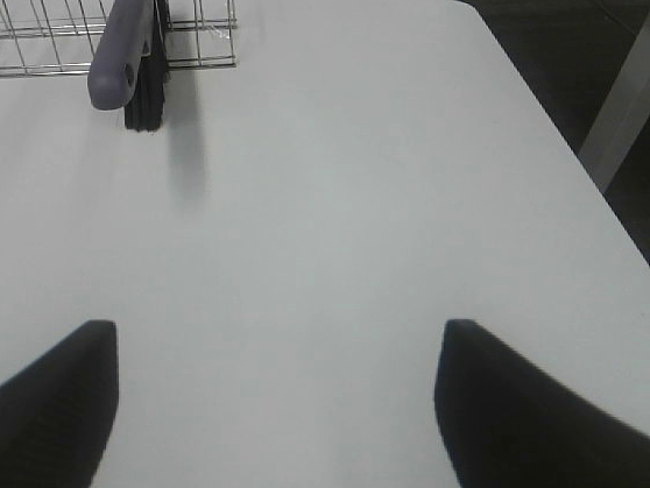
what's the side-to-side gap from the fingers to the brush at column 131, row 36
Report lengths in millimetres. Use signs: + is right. -104
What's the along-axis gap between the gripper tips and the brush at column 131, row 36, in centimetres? 36.4
